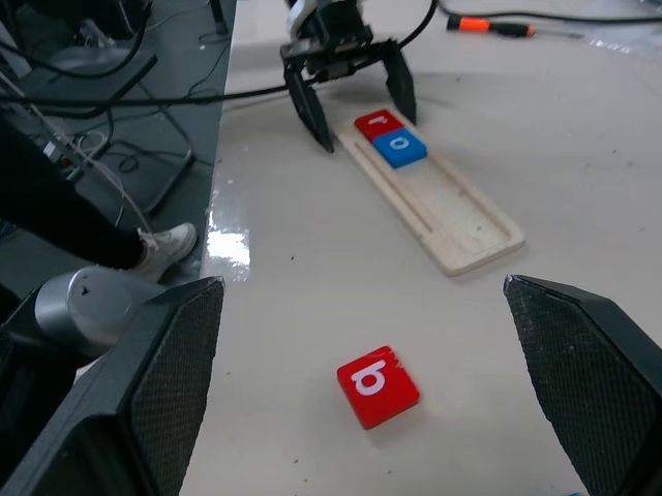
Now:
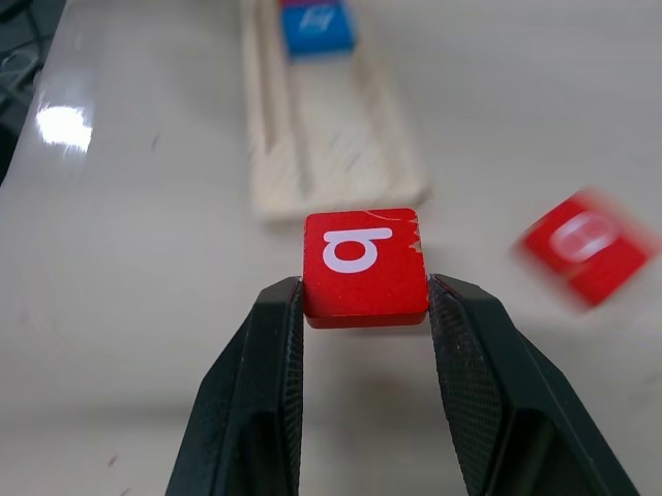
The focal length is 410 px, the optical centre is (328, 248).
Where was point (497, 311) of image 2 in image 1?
on the gripper
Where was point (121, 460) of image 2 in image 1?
[305, 460]
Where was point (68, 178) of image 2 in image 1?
[238, 276]
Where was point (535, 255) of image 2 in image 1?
hidden
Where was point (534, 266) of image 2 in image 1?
hidden
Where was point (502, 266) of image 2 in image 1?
hidden
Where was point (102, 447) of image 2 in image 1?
[292, 453]
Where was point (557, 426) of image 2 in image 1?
on the gripper
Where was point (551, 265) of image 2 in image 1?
hidden
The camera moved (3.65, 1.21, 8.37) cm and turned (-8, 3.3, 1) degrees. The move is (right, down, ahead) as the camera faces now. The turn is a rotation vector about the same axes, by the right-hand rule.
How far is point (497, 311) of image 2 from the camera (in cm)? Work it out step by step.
Match in image 1: it moves with the camera, so can't triangulate
Depth by eye: about 7.4 cm
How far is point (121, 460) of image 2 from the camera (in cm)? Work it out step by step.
Match in image 1: (305, 460)
Lens distortion: small
With the camera's turn undone = (305, 460) rotated by (8, -3.3, -1) degrees = (286, 393)
Parallax in x = 286 - 121 = 165 px
Pixels from centre = 286 - 328 = -42 px
Depth = (focal length * move right - pixels from centre * move ahead) / parallax = (410 * 3.65 - (-42) * 8.37) / 165 = (1496.5 - (-351.54)) / 165 = 1848.04 / 165 = 11.2 cm
